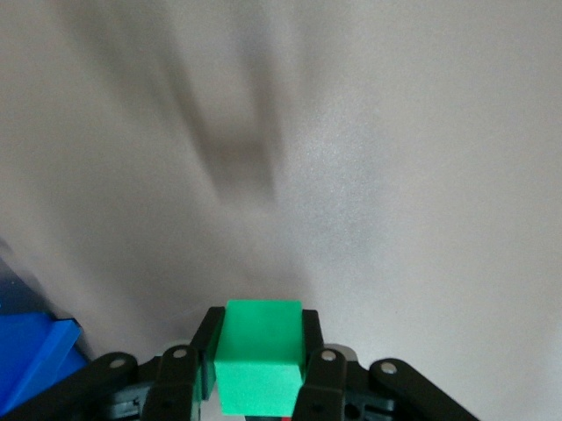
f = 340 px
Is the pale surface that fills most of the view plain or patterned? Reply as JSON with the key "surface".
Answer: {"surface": "plain"}
The green cube at (258,367) and the spot at (36,354): which one is nearer to the camera?
Answer: green cube
Say the depth of the spot at pixel (414,96). Use millimeters. A rough figure will do.
Answer: 181
Need the camera-distance difference: the spot at pixel (94,202) minus the spot at pixel (270,360). Use millimeters. A rough figure will do.
Answer: 91
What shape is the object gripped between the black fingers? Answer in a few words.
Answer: A cube-like block
When you look at this picture and think about how far things are from the camera, which would you say is nearer, the spot at pixel (526,282) or the spot at pixel (202,122)?
Answer: spot at pixel (202,122)
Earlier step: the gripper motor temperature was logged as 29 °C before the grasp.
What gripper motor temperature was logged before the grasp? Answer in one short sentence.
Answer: The gripper motor temperature was logged as 29 °C.
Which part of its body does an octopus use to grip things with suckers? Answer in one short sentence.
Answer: An octopus grips things with the suckers on its arms.
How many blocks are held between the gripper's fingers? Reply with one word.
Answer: One
